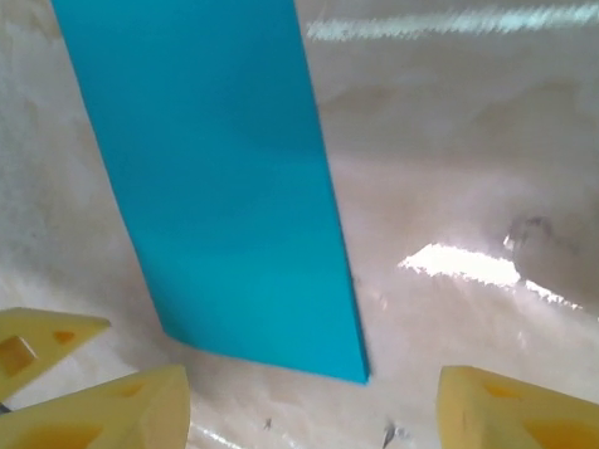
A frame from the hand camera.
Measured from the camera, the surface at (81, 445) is 2.9 inches away.
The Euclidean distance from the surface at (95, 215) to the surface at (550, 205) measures 6.7 inches.
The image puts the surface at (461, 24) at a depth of 3.6 inches.
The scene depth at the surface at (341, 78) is 4.4 inches.
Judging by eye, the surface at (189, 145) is 5.9 inches from the camera.
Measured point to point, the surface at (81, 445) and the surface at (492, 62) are 3.7 inches apart.
